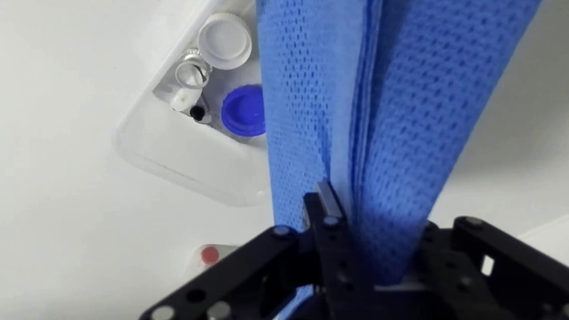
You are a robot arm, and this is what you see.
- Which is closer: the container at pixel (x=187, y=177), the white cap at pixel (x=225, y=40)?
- Looking at the container at pixel (x=187, y=177) and the white cap at pixel (x=225, y=40), what sits nearer the lens is the white cap.
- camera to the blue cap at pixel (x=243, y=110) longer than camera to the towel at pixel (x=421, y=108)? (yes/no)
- Yes.
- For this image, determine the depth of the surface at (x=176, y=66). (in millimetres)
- The distance between the lens and the surface at (x=176, y=66) is 244 millimetres.
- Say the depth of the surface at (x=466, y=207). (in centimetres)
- From the viewpoint of this photo, the surface at (x=466, y=207) is 43.3 centimetres away.
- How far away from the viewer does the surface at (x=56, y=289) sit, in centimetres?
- The distance between the lens and the surface at (x=56, y=289) is 47.9 centimetres.
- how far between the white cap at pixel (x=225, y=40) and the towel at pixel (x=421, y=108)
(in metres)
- A straight line from the white cap at pixel (x=225, y=40) to the towel at pixel (x=421, y=108) would be 0.150 metres long.
